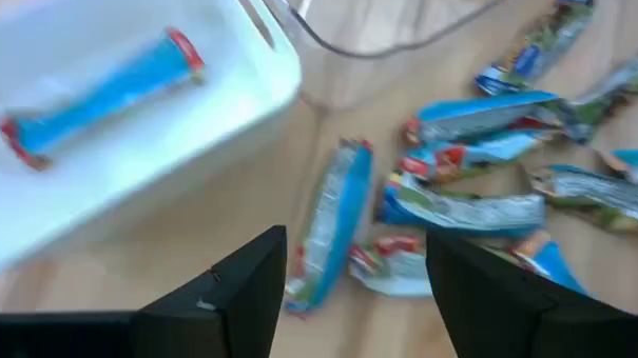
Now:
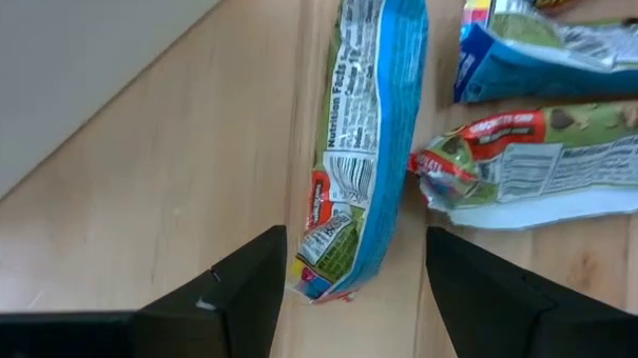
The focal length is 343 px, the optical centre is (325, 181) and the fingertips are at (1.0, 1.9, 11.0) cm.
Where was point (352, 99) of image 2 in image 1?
[324, 213]
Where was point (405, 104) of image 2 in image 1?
[350, 221]
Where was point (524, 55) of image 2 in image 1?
[408, 211]
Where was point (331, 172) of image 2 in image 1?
[309, 248]
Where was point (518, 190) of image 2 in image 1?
[402, 274]
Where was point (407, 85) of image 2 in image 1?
[353, 211]
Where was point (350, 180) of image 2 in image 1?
[316, 255]
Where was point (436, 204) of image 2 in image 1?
[357, 275]
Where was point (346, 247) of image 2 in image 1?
[310, 289]
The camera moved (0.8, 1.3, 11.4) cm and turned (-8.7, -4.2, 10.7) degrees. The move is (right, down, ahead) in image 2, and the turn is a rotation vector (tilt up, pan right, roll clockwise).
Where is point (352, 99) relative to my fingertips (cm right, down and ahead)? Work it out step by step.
Match in image 1: (324, 213)
Lens distortion: small
Without the rotation = (324, 213) rotated by (8.7, 4.2, -10.7) degrees = (350, 158)
Parallax in y = 158 - 99 = 59 px
Pixels from centre = 158 - 181 = -23 px
Depth = (focal length · move down - pixels from centre · move ahead) / parallax = (343 · 1.3 - (-23) · 11.4) / 59 = (445.9 - (-262.2)) / 59 = 708.1 / 59 = 12.0 cm
Right of the camera = (x - centre x) · depth / focal length = (352 - 325) · 12.0 / 343 = 0.9 cm
Down from the camera = (y - centre y) · depth / focal length = (99 - 181) · 12.0 / 343 = -2.9 cm
Offset = (right, down, depth) - fingertips = (0.9, -2.9, 12.0) - (1.0, 1.9, 11.0) = (-0.1, -4.8, 1.0) cm
If I closed now, would that point be between the fingertips? no
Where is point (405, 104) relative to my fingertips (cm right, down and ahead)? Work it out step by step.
Match in image 1: (350, 221)
Lens distortion: small
Without the rotation = (350, 221) rotated by (8.7, 4.2, -10.7) degrees = (377, 161)
Parallax in y = 161 - 104 = 57 px
Pixels from centre = 161 - 181 = -20 px
Depth = (focal length · move down - pixels from centre · move ahead) / parallax = (343 · 1.3 - (-20) · 11.4) / 57 = (445.9 - (-228)) / 57 = 673.9 / 57 = 11.8 cm
Right of the camera = (x - centre x) · depth / focal length = (405 - 325) · 11.8 / 343 = 2.8 cm
Down from the camera = (y - centre y) · depth / focal length = (104 - 181) · 11.8 / 343 = -2.6 cm
Offset = (right, down, depth) - fingertips = (2.8, -2.6, 11.8) - (1.0, 1.9, 11.0) = (1.8, -4.5, 0.8) cm
If I closed now, would that point be between the fingertips? no
